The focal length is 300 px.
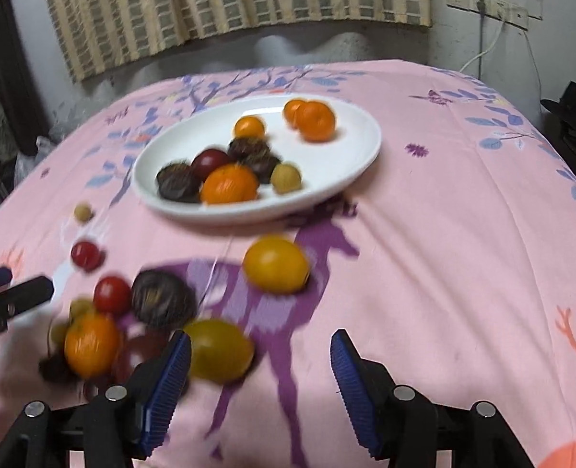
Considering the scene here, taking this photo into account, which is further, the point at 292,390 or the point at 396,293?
the point at 396,293

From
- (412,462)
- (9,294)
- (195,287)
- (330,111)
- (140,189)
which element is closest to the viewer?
(412,462)

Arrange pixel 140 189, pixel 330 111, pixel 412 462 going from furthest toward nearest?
pixel 330 111 → pixel 140 189 → pixel 412 462

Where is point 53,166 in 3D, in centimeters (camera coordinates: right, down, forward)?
(-43.5, -14.1, 41.8)

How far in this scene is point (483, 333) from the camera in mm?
140

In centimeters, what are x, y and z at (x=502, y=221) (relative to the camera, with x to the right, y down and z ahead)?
(18.2, -1.5, 20.3)

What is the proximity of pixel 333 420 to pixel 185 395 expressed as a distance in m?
0.08

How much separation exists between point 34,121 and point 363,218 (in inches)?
66.53

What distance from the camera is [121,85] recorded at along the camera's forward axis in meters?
1.04

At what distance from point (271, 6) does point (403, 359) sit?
1028mm

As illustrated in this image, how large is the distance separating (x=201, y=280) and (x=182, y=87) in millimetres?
547

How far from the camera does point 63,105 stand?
112.2 centimetres

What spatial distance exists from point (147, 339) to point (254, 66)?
1.07 metres

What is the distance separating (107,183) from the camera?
13.16 inches

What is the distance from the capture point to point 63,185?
35.4 centimetres

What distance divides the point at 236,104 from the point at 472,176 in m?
0.31

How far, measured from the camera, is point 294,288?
0.574ft

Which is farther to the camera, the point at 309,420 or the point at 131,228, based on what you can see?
the point at 131,228

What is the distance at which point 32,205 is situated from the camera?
1.081 ft

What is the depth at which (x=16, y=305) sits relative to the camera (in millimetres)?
109

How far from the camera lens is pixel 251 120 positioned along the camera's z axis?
309mm

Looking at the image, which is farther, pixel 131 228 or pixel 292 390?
pixel 131 228

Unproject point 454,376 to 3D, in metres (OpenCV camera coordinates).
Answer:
(0.092, 0.073, 0.128)
